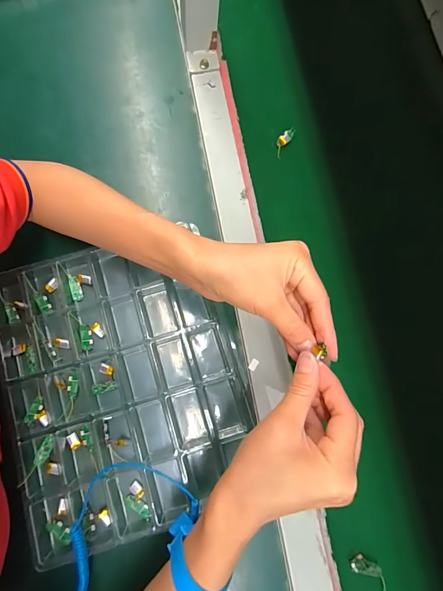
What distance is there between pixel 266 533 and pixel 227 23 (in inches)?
25.69

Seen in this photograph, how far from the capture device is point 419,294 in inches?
25.31

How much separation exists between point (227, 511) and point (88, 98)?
478 mm

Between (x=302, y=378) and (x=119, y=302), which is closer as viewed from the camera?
(x=302, y=378)

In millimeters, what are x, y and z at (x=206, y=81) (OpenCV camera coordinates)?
(-21, -278, 450)

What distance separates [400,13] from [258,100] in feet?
0.711

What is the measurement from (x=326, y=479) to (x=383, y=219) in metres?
0.535

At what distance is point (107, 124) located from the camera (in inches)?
16.72

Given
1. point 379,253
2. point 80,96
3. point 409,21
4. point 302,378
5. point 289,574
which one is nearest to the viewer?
point 302,378

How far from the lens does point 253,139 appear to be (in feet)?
1.966

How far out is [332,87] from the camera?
0.531 metres

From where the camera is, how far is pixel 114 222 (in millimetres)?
297

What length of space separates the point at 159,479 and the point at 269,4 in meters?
0.650

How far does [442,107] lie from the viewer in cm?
50.4

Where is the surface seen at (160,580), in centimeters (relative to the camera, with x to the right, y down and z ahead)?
(-5.1, 23.6, 28.1)

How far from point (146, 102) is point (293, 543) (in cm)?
52.4

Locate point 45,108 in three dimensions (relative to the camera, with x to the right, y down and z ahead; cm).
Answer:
(-23.0, -24.2, 43.2)

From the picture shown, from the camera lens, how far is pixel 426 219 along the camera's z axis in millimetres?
605

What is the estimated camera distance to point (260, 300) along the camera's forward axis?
255 millimetres

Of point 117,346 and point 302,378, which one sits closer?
point 302,378

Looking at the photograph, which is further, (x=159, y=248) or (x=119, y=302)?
(x=119, y=302)

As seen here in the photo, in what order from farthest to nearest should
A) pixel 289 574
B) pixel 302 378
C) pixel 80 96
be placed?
pixel 80 96, pixel 289 574, pixel 302 378

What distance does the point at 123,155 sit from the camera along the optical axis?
417 millimetres
